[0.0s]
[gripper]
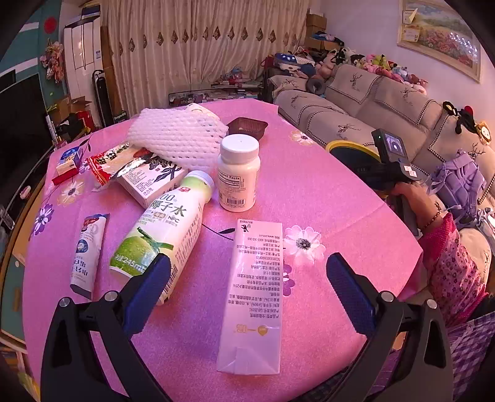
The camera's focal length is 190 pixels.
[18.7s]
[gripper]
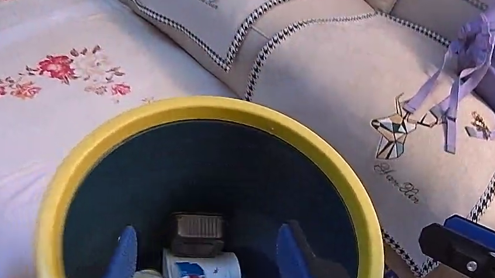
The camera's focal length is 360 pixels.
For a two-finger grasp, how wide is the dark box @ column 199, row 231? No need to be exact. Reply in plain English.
The breadth of the dark box @ column 199, row 231 is about 53 mm.
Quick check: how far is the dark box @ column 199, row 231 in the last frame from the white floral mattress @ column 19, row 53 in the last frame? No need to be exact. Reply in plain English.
The distance separating the dark box @ column 199, row 231 in the last frame and the white floral mattress @ column 19, row 53 in the last frame is roughly 1035 mm.
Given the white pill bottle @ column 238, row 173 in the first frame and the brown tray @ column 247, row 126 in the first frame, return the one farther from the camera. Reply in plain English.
Comparing the white pill bottle @ column 238, row 173 in the first frame with the brown tray @ column 247, row 126 in the first frame, the object at greater depth is the brown tray.
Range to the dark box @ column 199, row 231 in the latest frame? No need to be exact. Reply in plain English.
The dark box @ column 199, row 231 in the latest frame has a depth from the camera of 369 mm.
